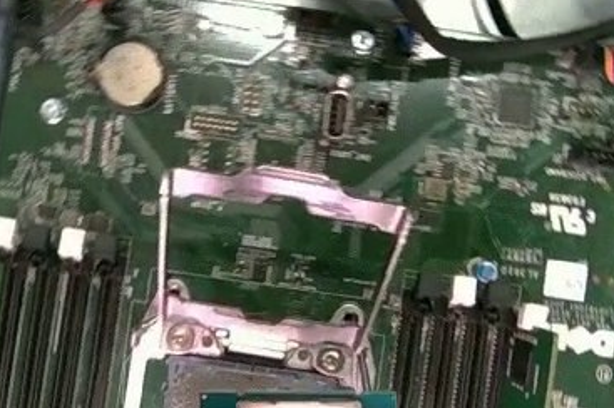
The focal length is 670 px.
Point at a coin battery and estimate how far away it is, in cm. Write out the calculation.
Location: (129, 74)
Opposite edges: (107, 49), (157, 99)
Size in pixels = sqrt((157 - 107)**2 + (99 - 49)**2) = 71 px
Actual size ~ 2.2 cm
Distance = focal length * actual size / size in pixels = 670 * 2.2 / 71 = 20.8 cm
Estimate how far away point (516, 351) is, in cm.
19.6
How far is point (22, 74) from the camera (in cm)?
21.2
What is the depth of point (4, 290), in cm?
20.4
